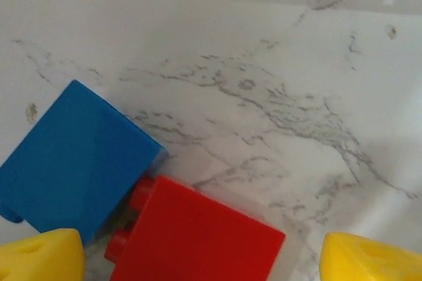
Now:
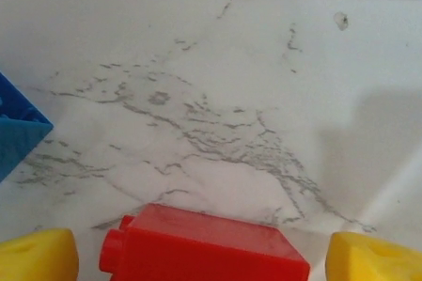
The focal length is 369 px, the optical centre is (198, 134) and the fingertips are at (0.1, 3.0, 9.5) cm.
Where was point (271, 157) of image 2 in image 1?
[334, 134]
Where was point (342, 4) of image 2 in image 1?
[392, 18]
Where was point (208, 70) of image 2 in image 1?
[286, 64]
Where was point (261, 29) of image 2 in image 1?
[328, 35]
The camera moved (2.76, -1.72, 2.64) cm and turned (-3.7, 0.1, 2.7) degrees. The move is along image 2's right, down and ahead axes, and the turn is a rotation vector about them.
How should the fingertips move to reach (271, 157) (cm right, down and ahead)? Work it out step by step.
In image 1: (334, 134)
Lens distortion: small
Without the rotation = (334, 134) rotated by (3.7, -0.1, -2.7) degrees = (333, 104)
Disparity in x = 333 − 271 = 62 px
Pixels from centre = 333 − 198 = 135 px
Depth = (focal length × move right − pixels from centre × move ahead) ÷ disparity = (369 × 2.76 − 135 × 2.64) ÷ 62 = (1018.44 − 356.4) ÷ 62 = 662.04 ÷ 62 = 10.7 cm
Right of the camera = (x − centre x) × depth ÷ focal length = (271 − 198) × 10.7 ÷ 369 = 2.1 cm
Down from the camera = (y − centre y) × depth ÷ focal length = (157 − 134) × 10.7 ÷ 369 = 0.7 cm
From the fingertips = (right, down, depth) − fingertips = (2.1, 0.7, 10.7) − (0.1, 3.0, 9.5) = (2.0, -2.3, 1.2) cm
Between the fingers? no
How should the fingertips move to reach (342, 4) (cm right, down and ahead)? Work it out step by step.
In image 1: (392, 18)
Lens distortion: small
Without the rotation = (392, 18) rotated by (3.7, -0.1, -2.7) degrees = (389, -18)
Disparity in x = 389 − 342 = 47 px
Pixels from centre = 389 − 198 = 191 px
Depth = (focal length × move right − pixels from centre × move ahead) ÷ disparity = (369 × 2.76 − 191 × 2.64) ÷ 47 = (1018.44 − 504.24) ÷ 47 = 514.2 ÷ 47 = 10.9 cm
Right of the camera = (x − centre x) × depth ÷ focal length = (342 − 198) × 10.9 ÷ 369 = 4.3 cm
Down from the camera = (y − centre y) × depth ÷ focal length = (4 − 134) × 10.9 ÷ 369 = -3.8 cm
From the fingertips = (right, down, depth) − fingertips = (4.3, -3.8, 10.9) − (0.1, 3.0, 9.5) = (4.2, -6.8, 1.4) cm
Between the fingers? no
